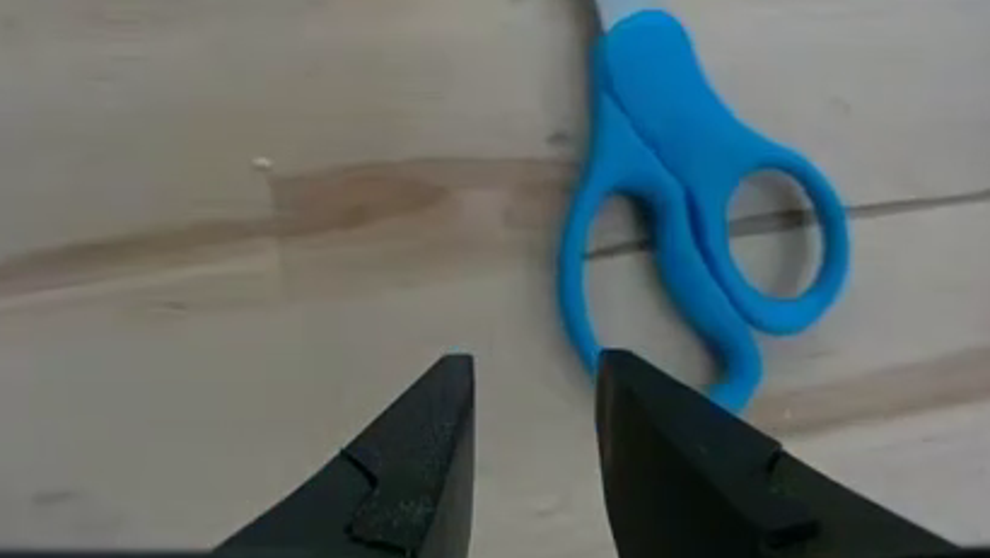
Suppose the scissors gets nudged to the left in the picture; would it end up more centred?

yes

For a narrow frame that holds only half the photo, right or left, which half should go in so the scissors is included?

right

